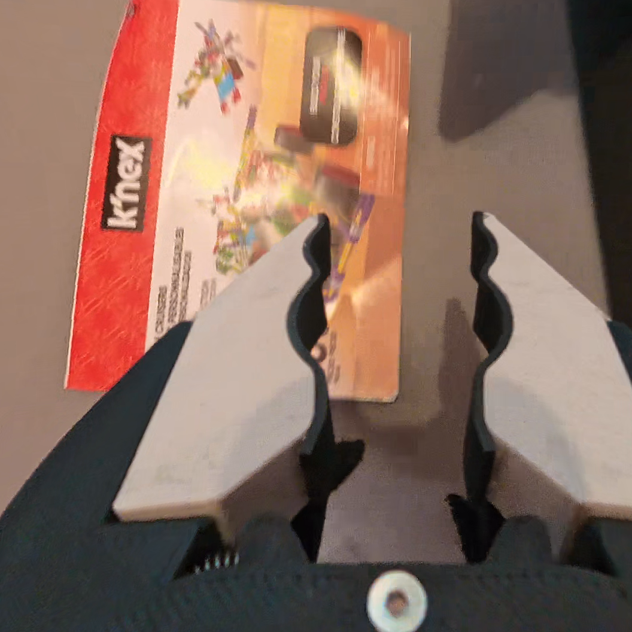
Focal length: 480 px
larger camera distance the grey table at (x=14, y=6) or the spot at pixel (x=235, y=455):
grey table at (x=14, y=6)
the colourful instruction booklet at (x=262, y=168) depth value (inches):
9.3
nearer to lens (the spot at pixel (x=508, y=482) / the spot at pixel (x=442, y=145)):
spot at pixel (x=508, y=482)
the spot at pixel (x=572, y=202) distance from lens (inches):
8.9
